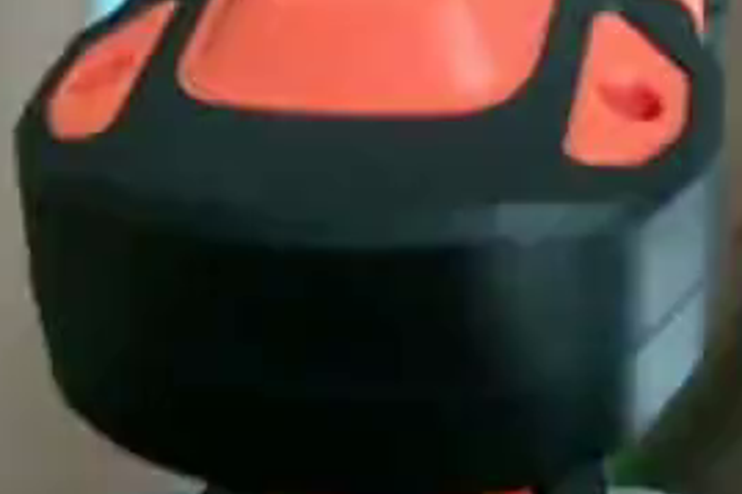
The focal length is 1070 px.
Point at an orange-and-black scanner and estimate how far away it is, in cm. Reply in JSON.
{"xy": [368, 186], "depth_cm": 7.9}
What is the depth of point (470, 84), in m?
0.087
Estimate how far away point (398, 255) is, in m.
0.076
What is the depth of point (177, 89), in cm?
8.9
